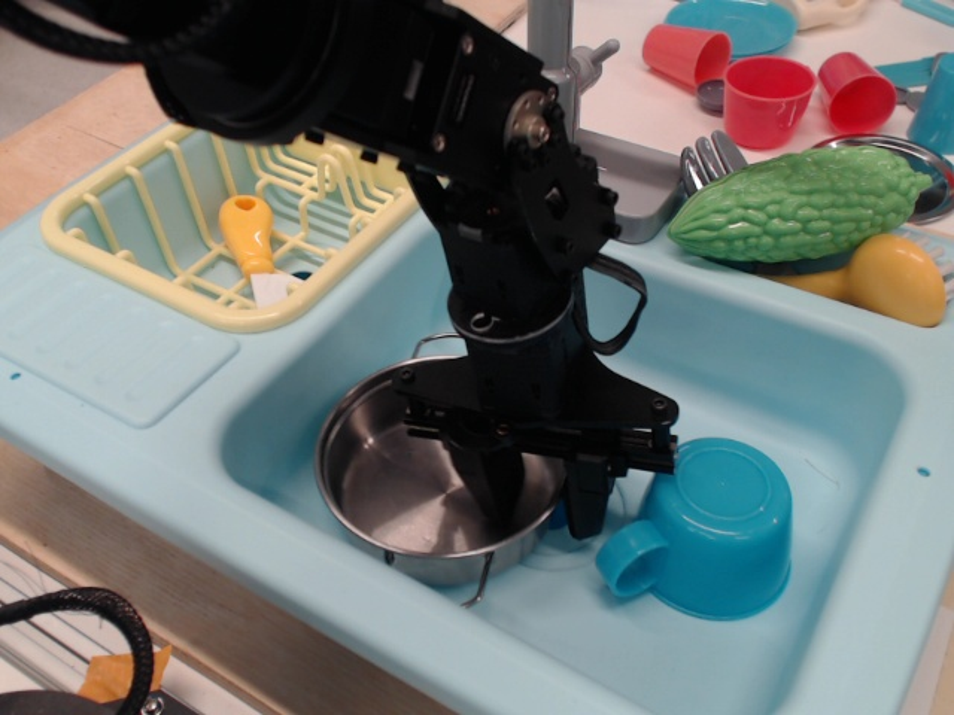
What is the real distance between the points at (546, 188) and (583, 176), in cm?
1.9
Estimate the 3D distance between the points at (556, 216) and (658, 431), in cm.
9.3
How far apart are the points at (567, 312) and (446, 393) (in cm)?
6.5
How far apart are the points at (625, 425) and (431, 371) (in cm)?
7.5
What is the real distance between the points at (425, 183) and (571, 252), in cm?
4.7
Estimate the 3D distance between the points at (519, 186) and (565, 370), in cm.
8.8
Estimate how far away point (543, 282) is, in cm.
27.1
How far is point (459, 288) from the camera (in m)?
0.28
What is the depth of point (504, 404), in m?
0.31
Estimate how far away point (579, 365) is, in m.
0.32
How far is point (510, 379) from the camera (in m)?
0.30
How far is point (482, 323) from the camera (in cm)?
27.7
